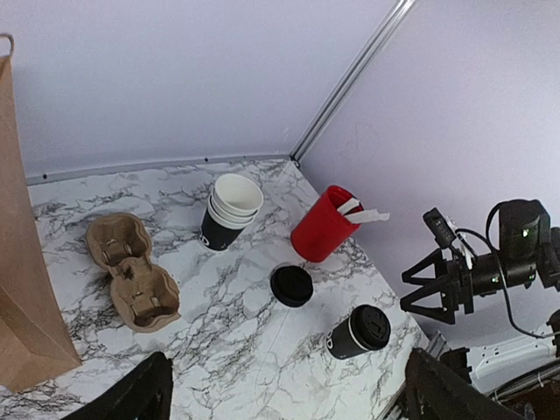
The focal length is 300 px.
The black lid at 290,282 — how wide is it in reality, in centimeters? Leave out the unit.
8.2
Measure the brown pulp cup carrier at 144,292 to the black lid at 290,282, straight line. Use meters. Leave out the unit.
0.279
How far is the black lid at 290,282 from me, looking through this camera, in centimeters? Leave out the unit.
57.7
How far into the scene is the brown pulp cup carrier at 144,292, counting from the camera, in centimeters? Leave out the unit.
43.4
